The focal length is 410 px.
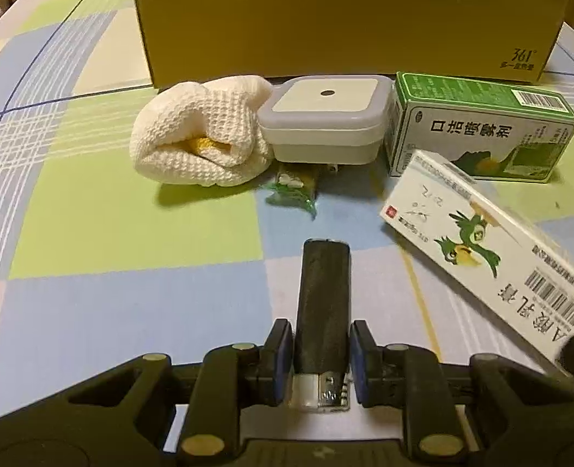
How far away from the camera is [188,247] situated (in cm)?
20.4

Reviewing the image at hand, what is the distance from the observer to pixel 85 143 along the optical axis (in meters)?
0.255

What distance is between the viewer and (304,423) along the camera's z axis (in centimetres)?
14.9

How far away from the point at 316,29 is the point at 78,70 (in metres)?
0.217

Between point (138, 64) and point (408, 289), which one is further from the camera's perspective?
point (138, 64)

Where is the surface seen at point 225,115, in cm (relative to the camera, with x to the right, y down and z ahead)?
(-3.1, -5.8, 19.6)

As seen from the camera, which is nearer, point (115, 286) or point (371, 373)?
point (371, 373)

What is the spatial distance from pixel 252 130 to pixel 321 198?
5.3 cm

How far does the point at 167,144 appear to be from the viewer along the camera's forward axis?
0.651 feet

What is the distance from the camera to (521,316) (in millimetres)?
161

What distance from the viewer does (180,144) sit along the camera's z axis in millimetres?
206

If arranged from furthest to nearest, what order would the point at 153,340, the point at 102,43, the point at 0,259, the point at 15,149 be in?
the point at 102,43
the point at 15,149
the point at 0,259
the point at 153,340

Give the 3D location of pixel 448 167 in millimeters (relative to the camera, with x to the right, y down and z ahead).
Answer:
(77, -32, 183)

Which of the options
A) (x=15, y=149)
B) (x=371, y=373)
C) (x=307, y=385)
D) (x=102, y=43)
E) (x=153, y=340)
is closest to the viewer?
(x=371, y=373)

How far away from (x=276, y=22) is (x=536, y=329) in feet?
0.792

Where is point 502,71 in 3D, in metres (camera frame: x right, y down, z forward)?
(0.183, -0.141, 0.294)

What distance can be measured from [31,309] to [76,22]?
35.7 centimetres

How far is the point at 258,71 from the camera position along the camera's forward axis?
0.929 feet

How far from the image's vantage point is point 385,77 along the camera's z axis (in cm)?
20.8

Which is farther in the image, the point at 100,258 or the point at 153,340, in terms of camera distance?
the point at 100,258

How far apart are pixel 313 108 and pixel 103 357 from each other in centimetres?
15.6

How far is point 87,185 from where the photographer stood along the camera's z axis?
0.231 m

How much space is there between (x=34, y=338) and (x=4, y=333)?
0.070 feet
